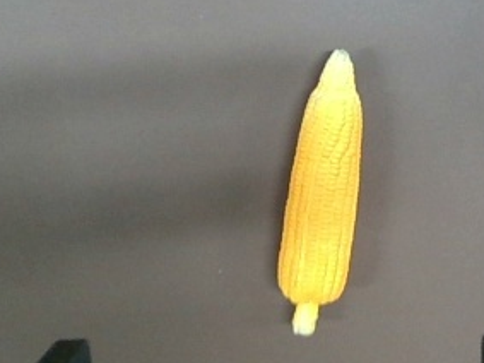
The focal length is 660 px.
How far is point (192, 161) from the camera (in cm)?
48.5
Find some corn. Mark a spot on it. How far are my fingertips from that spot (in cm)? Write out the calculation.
Where the fingertips would meet: at (288, 346), depth ≈ 16.4 cm
Corn: at (322, 201), depth ≈ 44.9 cm
Forward = object depth − fingertip depth = 44.9 − 16.4 = 28.5 cm
Right of the fingertips ≈ 0.4 cm
Down from the fingertips ≈ 0.5 cm
Total distance = √(forward² + right² + down²) = √(28.5² + 0.4² + 0.5²) = 28.5 cm
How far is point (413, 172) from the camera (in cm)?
48.6
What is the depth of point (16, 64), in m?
0.47
